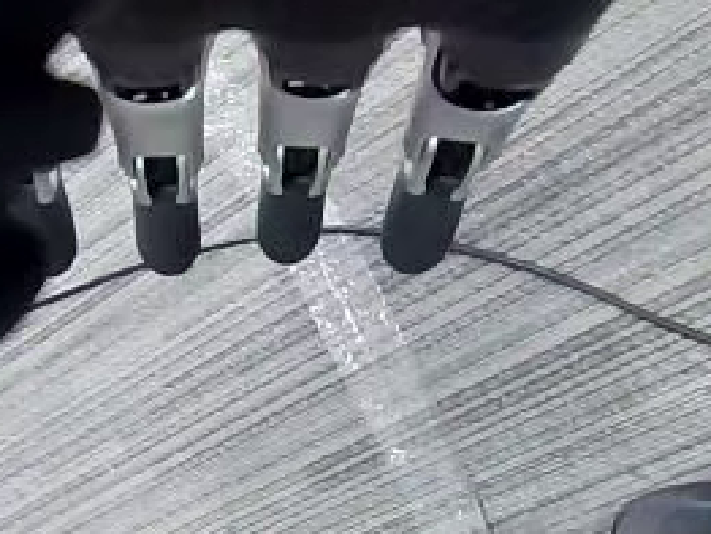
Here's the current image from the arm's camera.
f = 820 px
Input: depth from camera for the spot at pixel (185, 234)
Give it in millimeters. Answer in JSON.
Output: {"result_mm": 182}
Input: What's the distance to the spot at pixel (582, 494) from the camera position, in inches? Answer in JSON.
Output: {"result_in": 22.8}
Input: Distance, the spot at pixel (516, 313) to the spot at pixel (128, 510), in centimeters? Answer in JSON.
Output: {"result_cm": 34.2}
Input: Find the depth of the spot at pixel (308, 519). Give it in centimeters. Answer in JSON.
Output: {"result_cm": 61.6}
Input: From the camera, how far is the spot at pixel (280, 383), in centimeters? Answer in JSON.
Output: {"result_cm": 64.4}
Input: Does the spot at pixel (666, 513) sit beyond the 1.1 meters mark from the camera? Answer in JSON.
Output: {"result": false}
